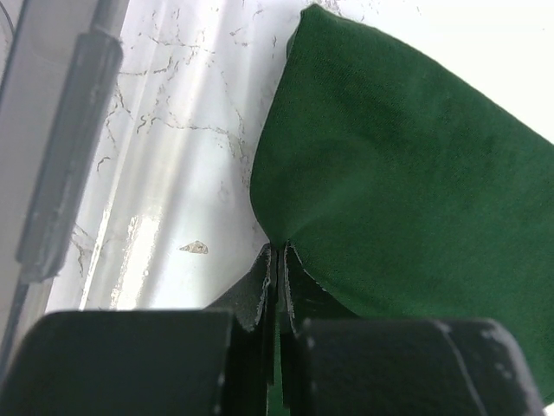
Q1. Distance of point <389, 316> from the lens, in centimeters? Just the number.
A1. 17

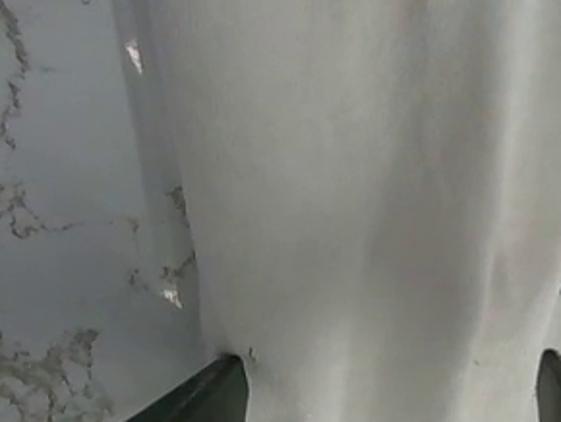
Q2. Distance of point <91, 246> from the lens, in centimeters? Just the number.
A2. 13

